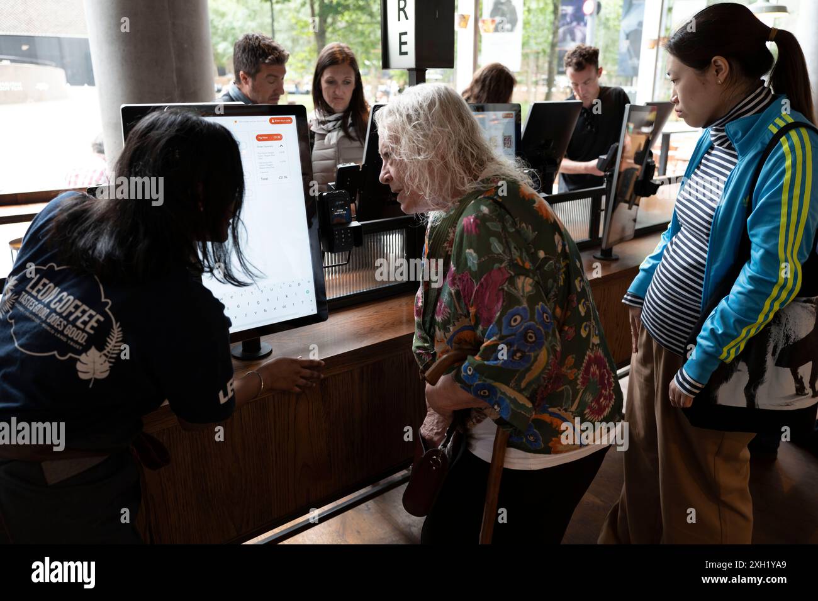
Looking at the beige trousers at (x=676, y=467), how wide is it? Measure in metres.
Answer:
roughly 0.34 m
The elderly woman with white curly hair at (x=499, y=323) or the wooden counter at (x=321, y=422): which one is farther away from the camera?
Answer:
the wooden counter
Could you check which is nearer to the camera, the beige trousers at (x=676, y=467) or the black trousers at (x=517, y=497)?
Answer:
the black trousers
